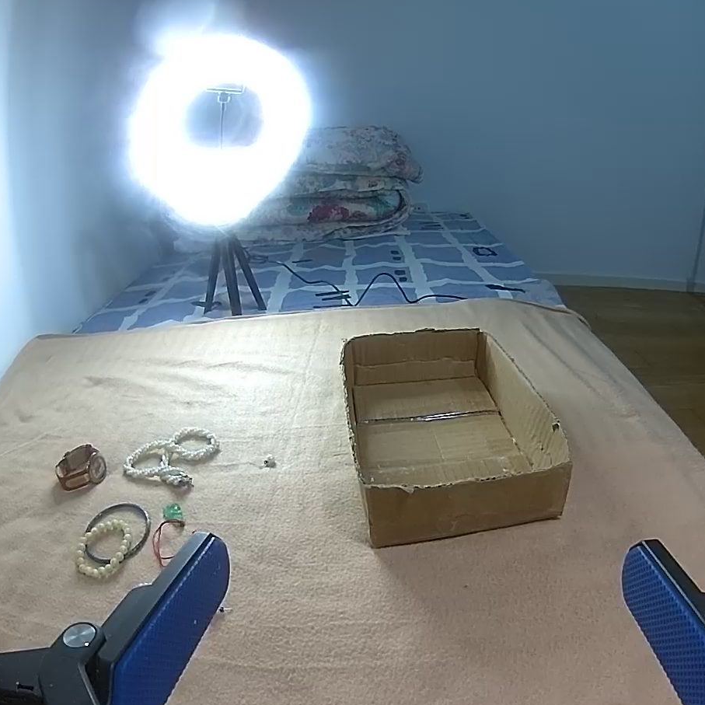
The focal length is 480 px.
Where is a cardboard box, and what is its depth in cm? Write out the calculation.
Pixel: (458, 448)
Edges: (352, 446), (550, 410)
Span in pixels = √((550 − 352)² + (446 − 410)²) = 201 px
Actual span ≈ 19.2 cm
Depth = focal length × actual span / span in pixels = 480 × 19.2 / 201 = 45.9 cm
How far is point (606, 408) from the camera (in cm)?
54.0
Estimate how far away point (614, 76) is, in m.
1.50
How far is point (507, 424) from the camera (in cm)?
49.7
